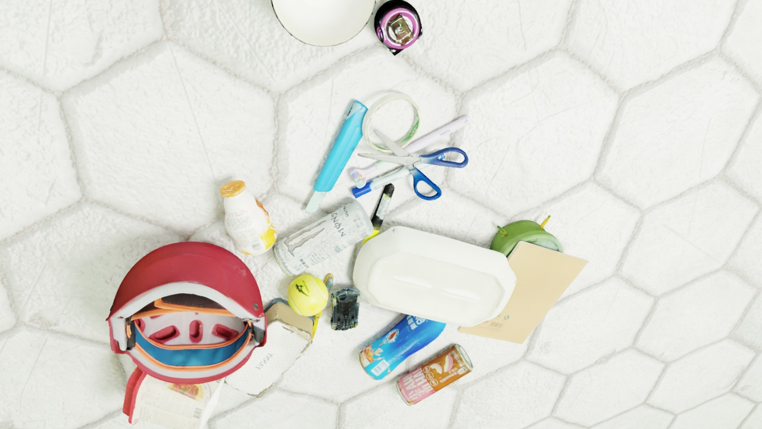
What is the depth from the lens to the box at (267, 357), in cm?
91.8
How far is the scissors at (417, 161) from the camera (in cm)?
78.3
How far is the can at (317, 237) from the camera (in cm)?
81.8
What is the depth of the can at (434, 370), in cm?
106.3
